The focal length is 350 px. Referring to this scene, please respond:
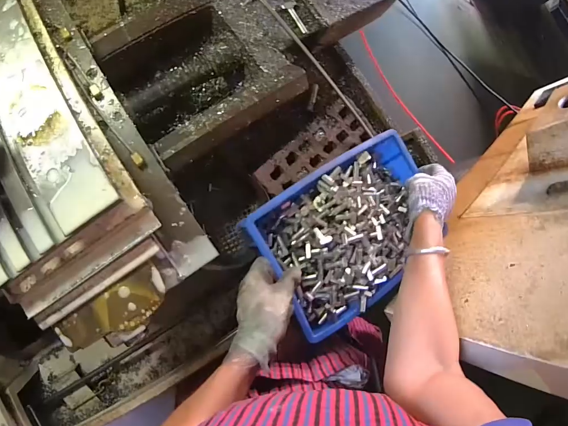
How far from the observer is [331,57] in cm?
68.3

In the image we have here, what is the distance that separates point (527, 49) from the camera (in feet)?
5.68

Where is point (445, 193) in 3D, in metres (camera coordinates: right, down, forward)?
(0.235, -0.023, 0.462)

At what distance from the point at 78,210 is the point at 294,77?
1.137 feet

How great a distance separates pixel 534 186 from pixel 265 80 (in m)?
0.52

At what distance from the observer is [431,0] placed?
1.63 metres

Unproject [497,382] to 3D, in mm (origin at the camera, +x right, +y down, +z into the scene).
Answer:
(261, 207, 320)

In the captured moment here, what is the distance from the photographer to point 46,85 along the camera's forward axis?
0.893ft

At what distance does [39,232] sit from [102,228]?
6.7cm

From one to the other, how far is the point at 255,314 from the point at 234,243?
0.26 metres

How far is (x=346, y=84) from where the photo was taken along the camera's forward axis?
0.70 meters

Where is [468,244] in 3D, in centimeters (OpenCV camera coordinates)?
(31.6, 5.8, 52.9)

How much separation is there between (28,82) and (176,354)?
1.684 ft

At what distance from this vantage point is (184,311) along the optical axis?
606mm

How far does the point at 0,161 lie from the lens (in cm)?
25.7

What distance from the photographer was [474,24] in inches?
65.50

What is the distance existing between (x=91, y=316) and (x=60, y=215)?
0.418 ft

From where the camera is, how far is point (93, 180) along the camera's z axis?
0.948 feet
